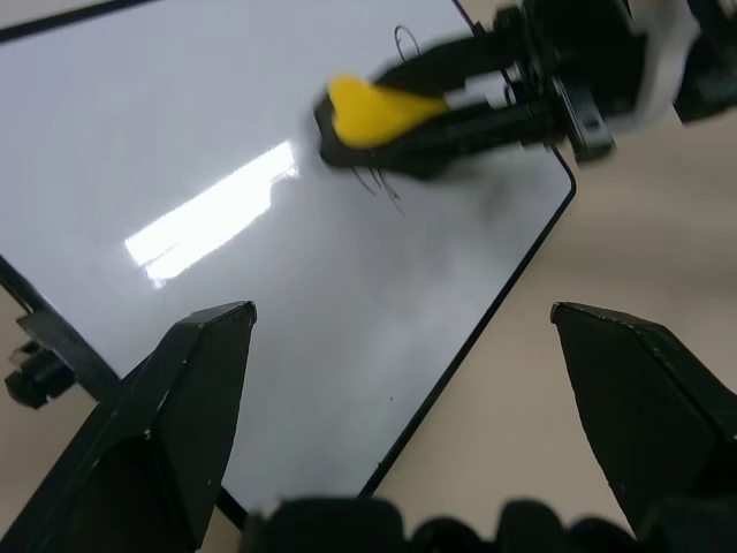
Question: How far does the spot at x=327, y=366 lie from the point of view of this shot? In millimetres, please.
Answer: 169 millimetres

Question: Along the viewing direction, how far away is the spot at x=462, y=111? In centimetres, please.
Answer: 18.9 centimetres

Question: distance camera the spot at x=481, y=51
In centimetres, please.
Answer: 19.2 centimetres

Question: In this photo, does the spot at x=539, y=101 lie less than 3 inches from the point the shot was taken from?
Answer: no

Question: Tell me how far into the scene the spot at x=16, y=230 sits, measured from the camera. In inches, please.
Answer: 5.0 inches

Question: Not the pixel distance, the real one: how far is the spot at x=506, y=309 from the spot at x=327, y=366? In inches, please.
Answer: 4.4 inches

